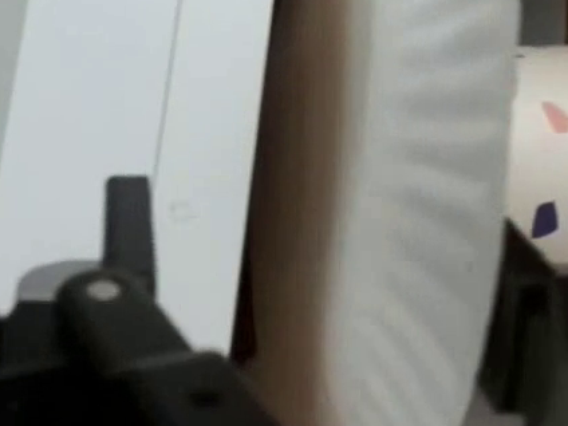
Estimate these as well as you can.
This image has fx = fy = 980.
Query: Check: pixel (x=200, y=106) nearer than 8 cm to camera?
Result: No.
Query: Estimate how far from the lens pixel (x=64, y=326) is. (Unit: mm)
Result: 118 mm.
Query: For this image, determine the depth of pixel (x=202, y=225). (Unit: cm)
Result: 19.3 cm.
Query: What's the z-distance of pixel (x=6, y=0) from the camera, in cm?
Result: 55.1 cm.
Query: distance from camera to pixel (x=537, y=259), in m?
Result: 0.145 m.
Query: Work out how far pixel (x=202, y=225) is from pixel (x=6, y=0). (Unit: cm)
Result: 40.6 cm.
